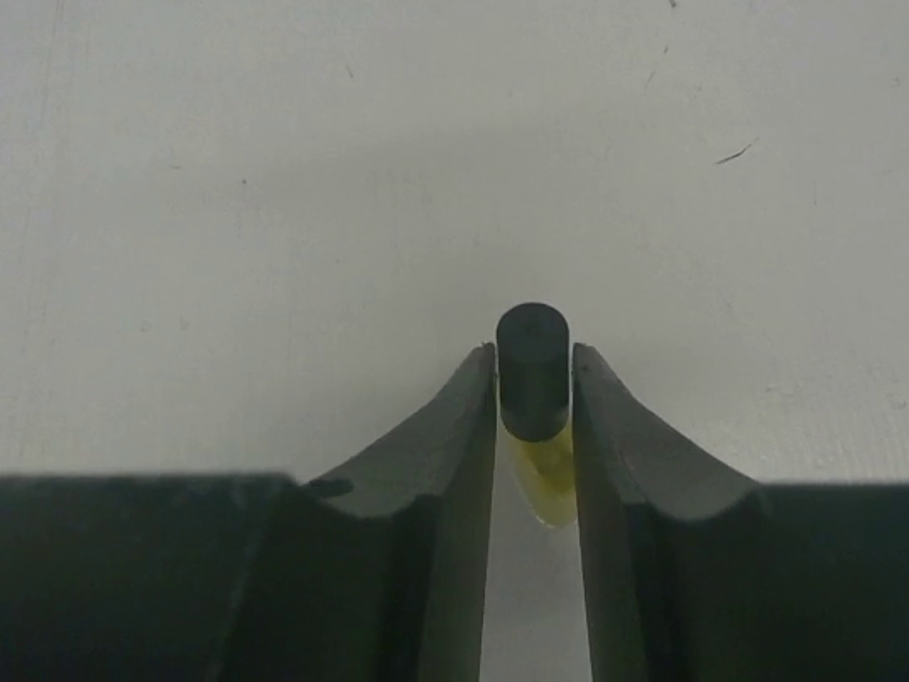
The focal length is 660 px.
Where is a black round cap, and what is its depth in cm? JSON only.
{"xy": [533, 331], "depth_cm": 13.2}
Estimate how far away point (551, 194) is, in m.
0.214
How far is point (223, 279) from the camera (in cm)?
20.5
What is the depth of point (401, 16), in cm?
23.8
